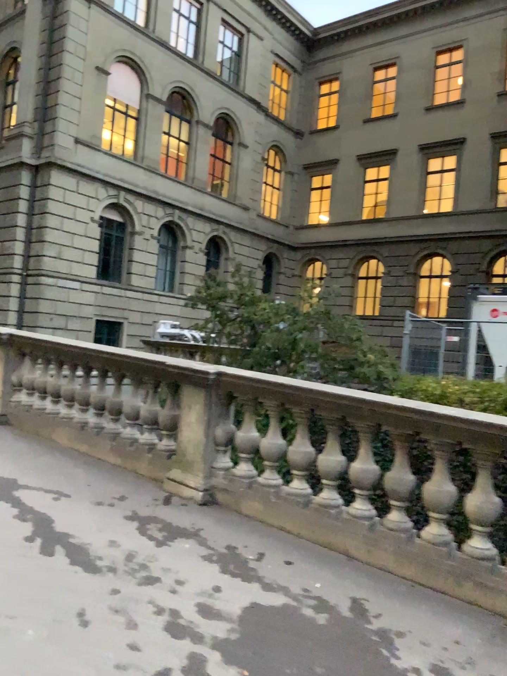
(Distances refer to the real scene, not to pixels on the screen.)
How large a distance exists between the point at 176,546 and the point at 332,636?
3.92 ft

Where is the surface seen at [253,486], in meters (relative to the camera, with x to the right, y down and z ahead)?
(0.01, 1.16, 4.19)

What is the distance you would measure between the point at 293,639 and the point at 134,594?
85 cm

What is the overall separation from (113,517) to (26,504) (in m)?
0.65

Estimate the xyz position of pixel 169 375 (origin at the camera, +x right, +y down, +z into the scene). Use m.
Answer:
(-0.71, 0.38, 4.81)

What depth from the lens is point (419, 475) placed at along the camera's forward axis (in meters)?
3.47

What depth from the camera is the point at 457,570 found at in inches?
127

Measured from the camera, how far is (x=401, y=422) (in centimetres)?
348

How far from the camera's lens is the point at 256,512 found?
4109 millimetres

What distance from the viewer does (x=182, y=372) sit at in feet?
15.1

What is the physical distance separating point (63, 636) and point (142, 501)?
68.1 inches

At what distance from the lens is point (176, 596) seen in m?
2.94

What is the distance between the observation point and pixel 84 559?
3.24 metres

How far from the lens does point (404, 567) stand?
3398mm

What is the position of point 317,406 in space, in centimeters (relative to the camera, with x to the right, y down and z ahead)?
(45, 53, 389)

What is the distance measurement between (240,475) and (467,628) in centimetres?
187

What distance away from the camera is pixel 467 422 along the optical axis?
3.20m
